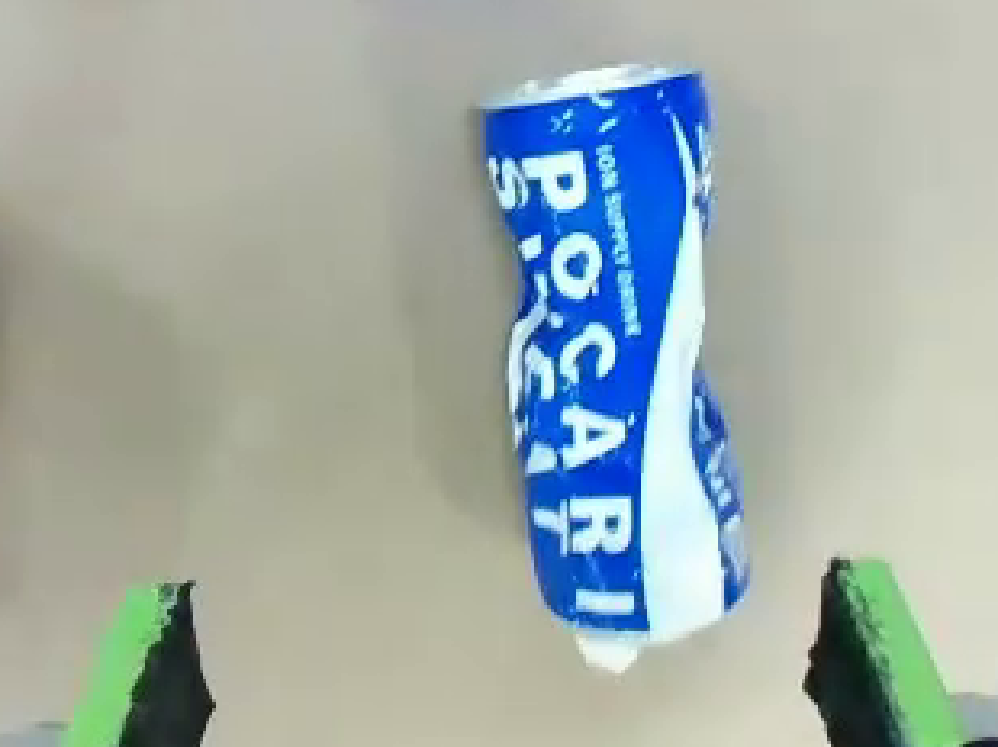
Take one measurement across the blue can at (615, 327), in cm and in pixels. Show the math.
Real span ≈ 12.6 cm
Edges: (591, 73), (646, 643)
Span in pixels = sqrt((646 - 591)^2 + (643 - 73)^2) = 573 px
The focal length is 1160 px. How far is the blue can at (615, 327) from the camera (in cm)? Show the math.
Distance = focal length * real span / span in pixels = 1160 * 12.6 / 573 = 25.5 cm
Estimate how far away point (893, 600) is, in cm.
12.4
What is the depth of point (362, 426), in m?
0.289
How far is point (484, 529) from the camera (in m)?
0.297
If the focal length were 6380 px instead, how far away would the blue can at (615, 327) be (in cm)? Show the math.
Distance = focal length * real span / span in pixels = 6380 * 12.6 / 573 = 140.3 cm
